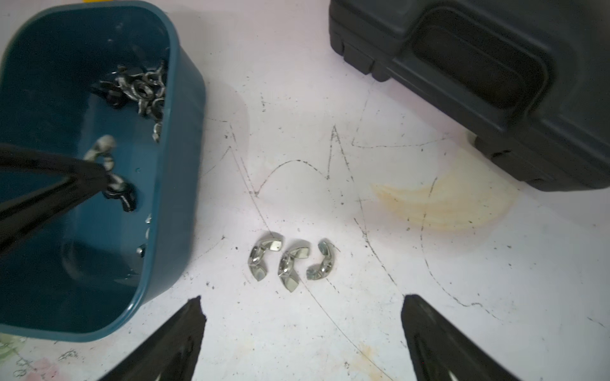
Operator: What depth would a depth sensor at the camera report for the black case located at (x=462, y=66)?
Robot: 7.0 inches
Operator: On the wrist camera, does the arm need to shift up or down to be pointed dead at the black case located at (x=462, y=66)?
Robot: up
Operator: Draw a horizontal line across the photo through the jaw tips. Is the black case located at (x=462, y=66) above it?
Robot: yes
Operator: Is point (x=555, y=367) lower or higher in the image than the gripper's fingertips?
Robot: lower
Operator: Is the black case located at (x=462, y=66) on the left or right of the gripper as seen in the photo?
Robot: right
